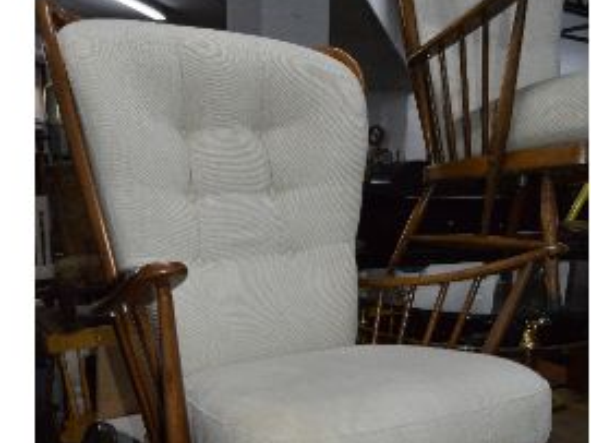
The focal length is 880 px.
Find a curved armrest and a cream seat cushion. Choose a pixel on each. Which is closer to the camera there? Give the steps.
Curved armrest: at (485, 9), depth ≈ 174.7 cm
Cream seat cushion: at (360, 424), depth ≈ 119.3 cm
Compare the depths: 119.3 < 174.7
Closer to the camera: cream seat cushion
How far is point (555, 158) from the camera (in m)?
1.78
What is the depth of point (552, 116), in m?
1.78
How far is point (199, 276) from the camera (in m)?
1.57
